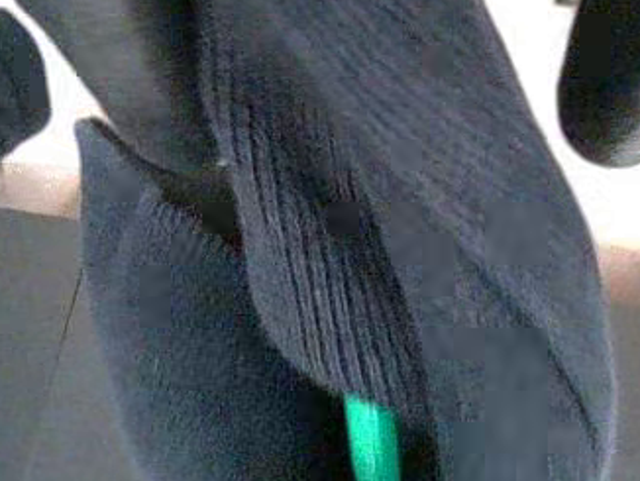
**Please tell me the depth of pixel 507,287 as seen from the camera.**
2.6 inches

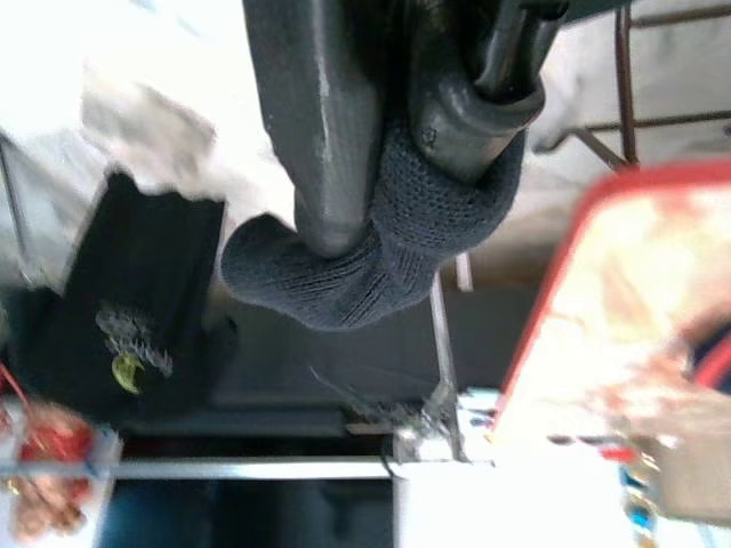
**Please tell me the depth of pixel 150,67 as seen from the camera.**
39.7 inches

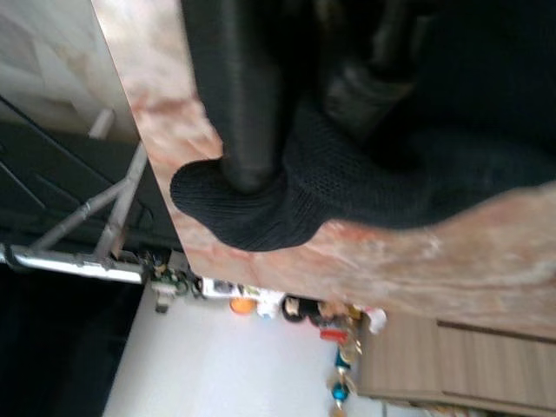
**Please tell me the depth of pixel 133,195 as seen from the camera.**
20.9 inches

